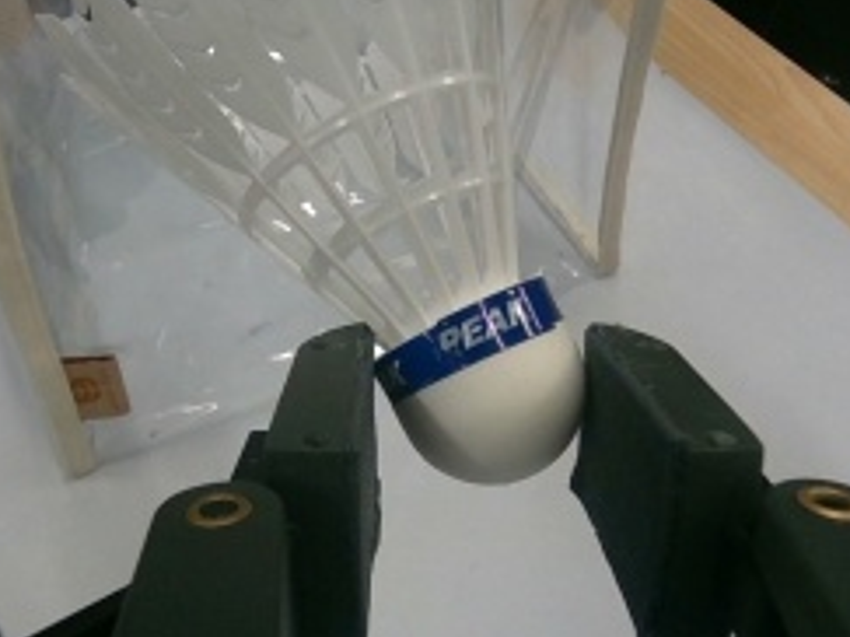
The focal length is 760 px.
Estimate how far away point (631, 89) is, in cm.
27.6
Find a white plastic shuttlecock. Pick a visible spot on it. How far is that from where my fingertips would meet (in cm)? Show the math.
Where the fingertips would meet: pixel (485, 450), depth: about 11.2 cm
White plastic shuttlecock: pixel (309, 96), depth: about 9.6 cm
Forward = object depth - fingertip depth = 9.6 - 11.2 = -1.6 cm
Right of the fingertips: about -2.3 cm
Down from the fingertips: about -4.6 cm
Total distance = sqrt(forward^2 + right^2 + down^2) = sqrt((-1.6)^2 + (-2.3)^2 + (-4.6)^2) = 5.4 cm
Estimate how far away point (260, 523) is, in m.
0.071
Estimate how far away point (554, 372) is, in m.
0.101
